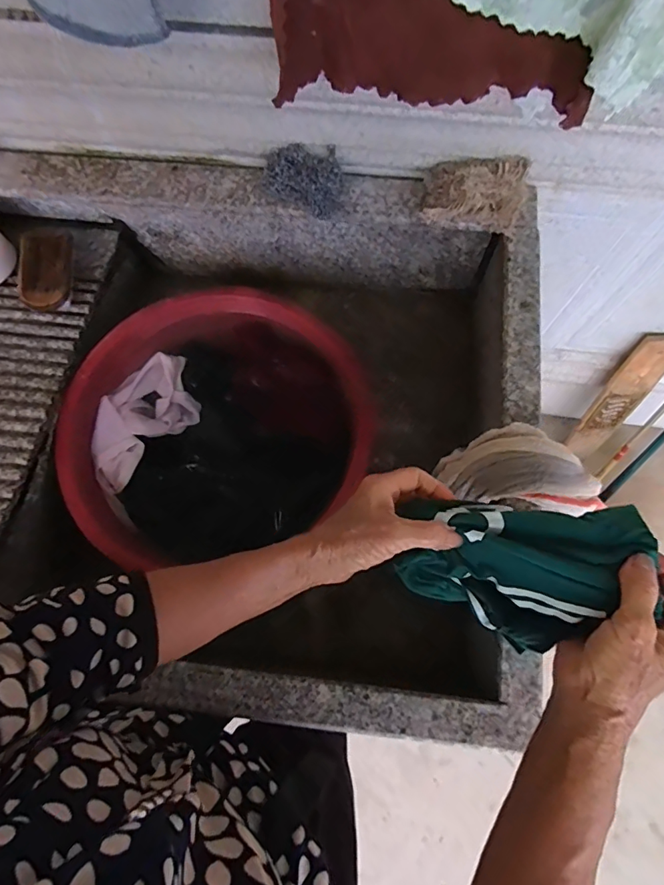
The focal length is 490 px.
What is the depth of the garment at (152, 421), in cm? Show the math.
Endpoints: (183, 358), (107, 494)
Real size ≈ 20.4 cm
Size in the image = √((183 - 107)² + (494 - 358)²) = 156 px
Distance from the camera = focal length × real size / size in the image = 490 × 20.4 / 156 = 64.1 cm
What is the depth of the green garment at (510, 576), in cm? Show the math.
Endpoints: (399, 556), (658, 566)
Real size ≈ 20.0 cm
Size in the image = √((658 - 399)² + (566 - 556)²) = 259 px
Distance from the camera = focal length × real size / size in the image = 490 × 20.0 / 259 = 37.8 cm
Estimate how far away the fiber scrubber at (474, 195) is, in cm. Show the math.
Endpoints: (422, 195), (526, 195)
Real size ≈ 11.7 cm
Size in the image = 526 - 422 = 104 px
Distance from the camera = focal length × real size / size in the image = 490 × 11.7 / 104 = 55.1 cm
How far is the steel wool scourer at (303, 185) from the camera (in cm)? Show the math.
Endpoints: (262, 181), (343, 181)
Real size ≈ 9.4 cm
Size in the image = 343 - 262 = 81 px
Distance from the camera = focal length × real size / size in the image = 490 × 9.4 / 81 = 56.9 cm
